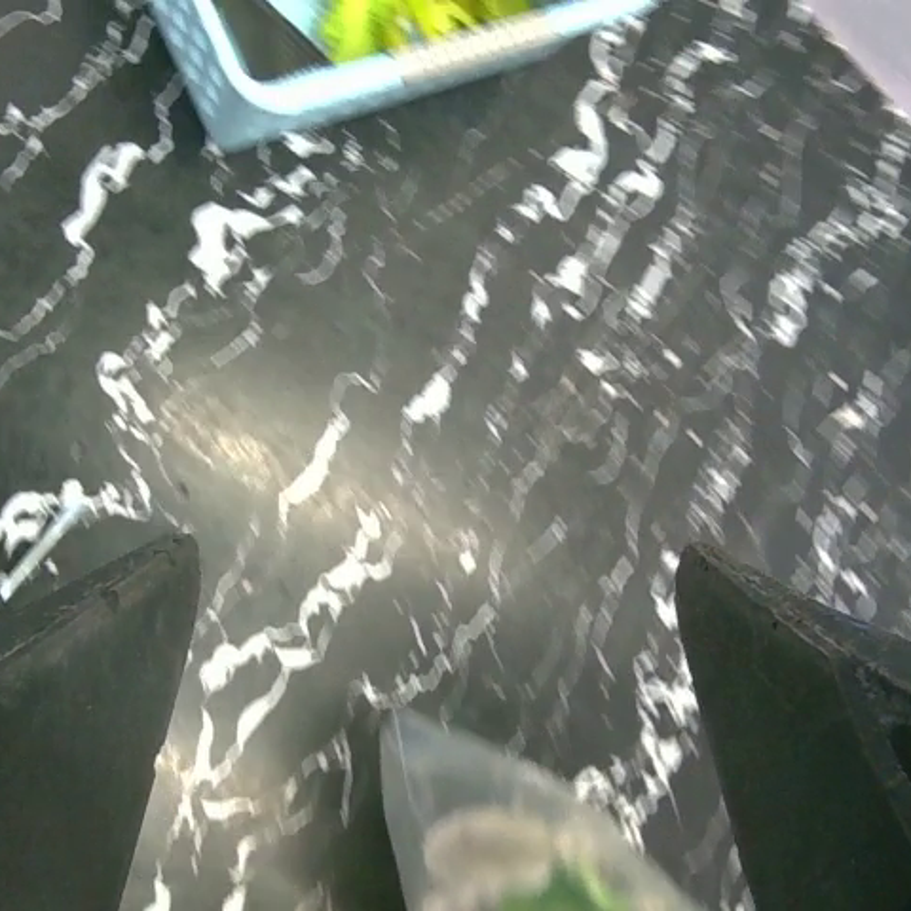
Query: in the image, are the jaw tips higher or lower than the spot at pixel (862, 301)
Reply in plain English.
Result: In the image, the jaw tips appear lower than the spot at pixel (862, 301).
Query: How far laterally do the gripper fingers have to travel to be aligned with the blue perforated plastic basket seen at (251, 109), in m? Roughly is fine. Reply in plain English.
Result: The TCP must translate sideways to align with the blue perforated plastic basket seen at (251, 109), by 0.08 m to the left.
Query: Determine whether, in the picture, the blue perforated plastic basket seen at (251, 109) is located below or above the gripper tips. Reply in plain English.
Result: In the picture, the blue perforated plastic basket seen at (251, 109) is above the gripper tips.
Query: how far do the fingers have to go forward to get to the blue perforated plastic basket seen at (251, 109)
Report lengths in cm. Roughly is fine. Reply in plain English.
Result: The forward distance from the fingertips along the approach axis to the blue perforated plastic basket seen at (251, 109) is 23 cm.
